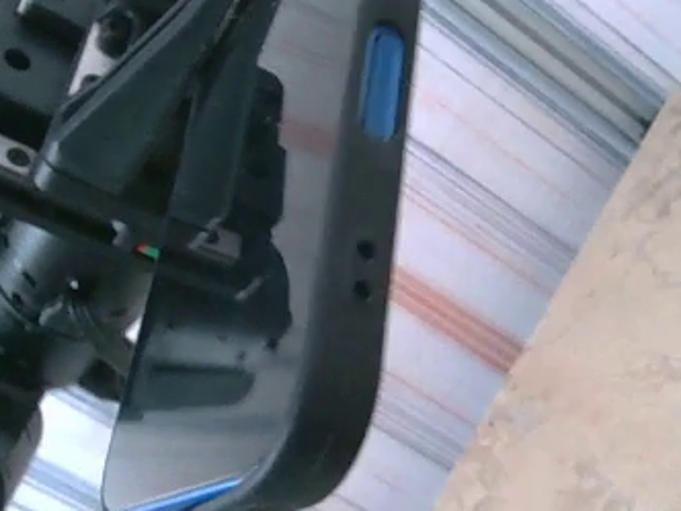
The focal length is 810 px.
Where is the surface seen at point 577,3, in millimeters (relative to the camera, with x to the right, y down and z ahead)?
(199, -211, 695)

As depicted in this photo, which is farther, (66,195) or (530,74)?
(530,74)

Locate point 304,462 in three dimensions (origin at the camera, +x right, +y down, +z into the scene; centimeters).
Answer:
(-0.4, 2.4, 9.2)

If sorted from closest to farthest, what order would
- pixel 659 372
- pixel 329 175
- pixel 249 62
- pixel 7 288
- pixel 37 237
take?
pixel 329 175 → pixel 249 62 → pixel 37 237 → pixel 7 288 → pixel 659 372

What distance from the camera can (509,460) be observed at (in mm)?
610

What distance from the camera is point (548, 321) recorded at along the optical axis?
0.685m

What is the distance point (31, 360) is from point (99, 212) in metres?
0.101

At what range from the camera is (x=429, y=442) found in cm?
74.5

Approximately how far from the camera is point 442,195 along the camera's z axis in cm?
74.4

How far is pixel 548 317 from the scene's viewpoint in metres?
0.690

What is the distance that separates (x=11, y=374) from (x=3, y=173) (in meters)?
0.102

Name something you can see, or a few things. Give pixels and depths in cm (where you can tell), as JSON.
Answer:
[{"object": "blue strip", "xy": [179, 499]}, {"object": "blue side button", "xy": [382, 76], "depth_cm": 10.8}]

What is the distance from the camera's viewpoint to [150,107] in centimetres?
18.5

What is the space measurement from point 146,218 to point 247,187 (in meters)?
0.038

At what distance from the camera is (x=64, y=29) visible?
218mm

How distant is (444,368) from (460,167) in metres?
0.185

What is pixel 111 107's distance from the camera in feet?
0.604

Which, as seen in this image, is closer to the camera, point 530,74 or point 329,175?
point 329,175
